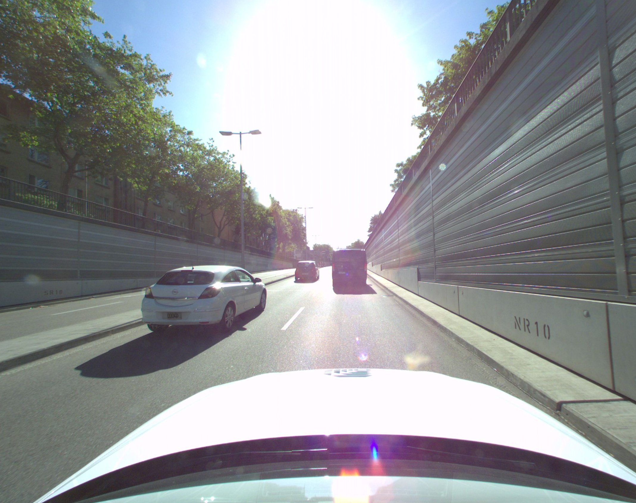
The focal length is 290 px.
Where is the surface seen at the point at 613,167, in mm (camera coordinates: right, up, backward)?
(2972, 837, -2650)

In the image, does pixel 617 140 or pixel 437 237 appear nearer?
pixel 617 140

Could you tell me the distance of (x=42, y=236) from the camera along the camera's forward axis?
48.3 feet

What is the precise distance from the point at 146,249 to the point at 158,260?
4.95ft

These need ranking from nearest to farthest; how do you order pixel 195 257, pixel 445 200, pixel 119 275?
pixel 445 200 → pixel 119 275 → pixel 195 257

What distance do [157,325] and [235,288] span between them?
185cm

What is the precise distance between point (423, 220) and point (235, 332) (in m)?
6.93

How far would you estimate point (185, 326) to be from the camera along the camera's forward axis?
539 centimetres

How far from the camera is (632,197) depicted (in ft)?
8.09

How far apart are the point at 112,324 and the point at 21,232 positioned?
10.8m

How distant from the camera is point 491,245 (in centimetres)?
509

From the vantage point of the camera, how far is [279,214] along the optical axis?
6878 centimetres

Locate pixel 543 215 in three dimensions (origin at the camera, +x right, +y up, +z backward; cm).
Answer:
(308, 47, -365)

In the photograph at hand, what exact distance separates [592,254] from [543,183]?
1203 mm

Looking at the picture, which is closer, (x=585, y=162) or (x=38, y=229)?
(x=585, y=162)

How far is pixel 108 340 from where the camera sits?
605cm

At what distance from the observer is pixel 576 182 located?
311cm

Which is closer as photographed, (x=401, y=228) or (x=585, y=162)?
(x=585, y=162)

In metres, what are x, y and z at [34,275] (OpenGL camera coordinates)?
(-12.67, -1.10, -14.24)

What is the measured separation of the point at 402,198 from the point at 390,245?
5.29m

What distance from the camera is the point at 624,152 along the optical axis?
254 cm

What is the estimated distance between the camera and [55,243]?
15269mm

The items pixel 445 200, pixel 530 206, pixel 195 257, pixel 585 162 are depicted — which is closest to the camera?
pixel 585 162
